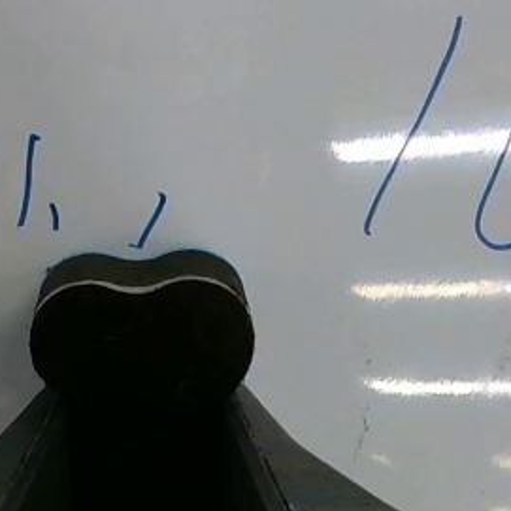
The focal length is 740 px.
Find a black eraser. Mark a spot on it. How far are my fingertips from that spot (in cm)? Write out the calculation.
Where the fingertips would meet: at (149, 398), depth ≈ 14.9 cm
Black eraser: at (138, 330), depth ≈ 13.2 cm
Forward = object depth - fingertip depth = 13.2 - 14.9 = -1.7 cm
Right of the fingertips ≈ -0.2 cm
Down from the fingertips ≈ -1.4 cm
Distance = √(forward² + right² + down²) = √((-1.7)² + (-0.2)² + (-1.4)²) = 2.2 cm
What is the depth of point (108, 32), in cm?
13.1
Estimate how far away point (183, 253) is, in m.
0.142
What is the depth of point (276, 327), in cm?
15.0
